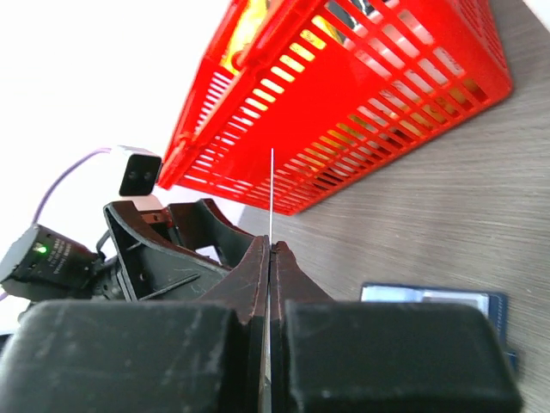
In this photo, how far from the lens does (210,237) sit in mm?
340

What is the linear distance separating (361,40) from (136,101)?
646 millimetres

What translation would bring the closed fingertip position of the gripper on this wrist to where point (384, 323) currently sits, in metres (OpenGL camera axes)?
(0.014, 0.006, 0.116)

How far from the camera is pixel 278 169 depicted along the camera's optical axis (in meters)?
0.458

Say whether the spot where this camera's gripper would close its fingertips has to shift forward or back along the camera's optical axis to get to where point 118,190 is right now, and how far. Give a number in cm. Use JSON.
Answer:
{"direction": "forward", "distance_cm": 14.8}

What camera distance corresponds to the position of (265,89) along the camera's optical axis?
0.326m

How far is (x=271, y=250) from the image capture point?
12.8cm

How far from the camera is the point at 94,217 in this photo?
2.458ft

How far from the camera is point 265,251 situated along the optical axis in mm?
125

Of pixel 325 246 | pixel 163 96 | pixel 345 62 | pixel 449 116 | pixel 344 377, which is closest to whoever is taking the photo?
pixel 344 377

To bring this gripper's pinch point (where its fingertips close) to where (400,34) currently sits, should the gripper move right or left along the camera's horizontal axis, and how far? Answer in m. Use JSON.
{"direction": "right", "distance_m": 0.104}

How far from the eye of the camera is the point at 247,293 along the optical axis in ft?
0.281

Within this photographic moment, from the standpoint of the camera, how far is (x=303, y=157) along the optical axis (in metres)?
0.443

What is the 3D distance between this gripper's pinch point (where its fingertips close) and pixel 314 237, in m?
0.380

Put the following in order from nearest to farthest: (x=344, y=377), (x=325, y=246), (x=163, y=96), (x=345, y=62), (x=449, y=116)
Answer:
1. (x=344, y=377)
2. (x=345, y=62)
3. (x=449, y=116)
4. (x=325, y=246)
5. (x=163, y=96)

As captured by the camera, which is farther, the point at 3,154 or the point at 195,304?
the point at 3,154

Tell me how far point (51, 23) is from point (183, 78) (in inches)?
10.97

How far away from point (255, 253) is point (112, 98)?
2.531 feet

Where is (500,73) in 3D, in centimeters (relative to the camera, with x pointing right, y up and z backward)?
(20.2, 12.0, -30.1)

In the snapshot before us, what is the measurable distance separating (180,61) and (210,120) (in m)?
0.531

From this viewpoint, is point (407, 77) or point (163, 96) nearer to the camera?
point (407, 77)

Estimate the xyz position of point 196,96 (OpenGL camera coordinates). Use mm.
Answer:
(-145, 198, -608)

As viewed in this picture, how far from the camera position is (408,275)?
349 mm

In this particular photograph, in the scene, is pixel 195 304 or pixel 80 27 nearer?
pixel 195 304

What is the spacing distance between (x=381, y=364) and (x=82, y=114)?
0.850 metres

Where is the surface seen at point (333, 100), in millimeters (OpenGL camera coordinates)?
(58, 106, -337)

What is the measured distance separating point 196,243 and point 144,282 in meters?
0.084
